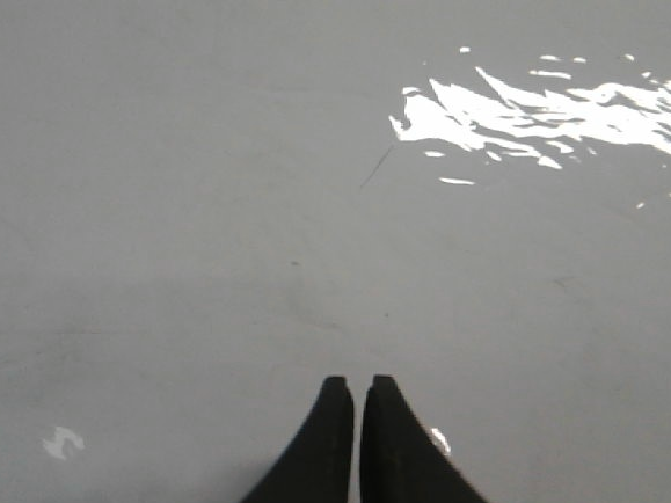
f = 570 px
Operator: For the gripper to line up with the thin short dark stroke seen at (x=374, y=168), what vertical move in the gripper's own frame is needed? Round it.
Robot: Move 4 centimetres up.
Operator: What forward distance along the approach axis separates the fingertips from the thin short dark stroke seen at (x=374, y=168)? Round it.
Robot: 7 centimetres ahead.
